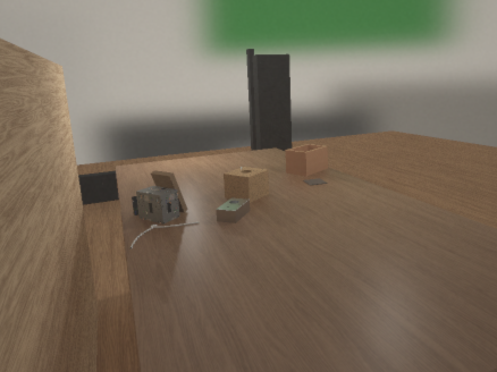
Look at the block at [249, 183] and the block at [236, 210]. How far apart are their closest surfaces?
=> 6.0 cm.
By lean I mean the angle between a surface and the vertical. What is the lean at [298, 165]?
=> 0 degrees.
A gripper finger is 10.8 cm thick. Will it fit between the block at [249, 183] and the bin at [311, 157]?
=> Yes.
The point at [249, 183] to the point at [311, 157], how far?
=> 36.8 cm.
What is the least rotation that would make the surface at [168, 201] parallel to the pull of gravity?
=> 0 degrees.
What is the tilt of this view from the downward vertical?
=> 74 degrees.
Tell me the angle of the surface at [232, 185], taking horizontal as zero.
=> 90 degrees.
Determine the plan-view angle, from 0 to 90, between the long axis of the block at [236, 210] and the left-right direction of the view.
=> 67 degrees.
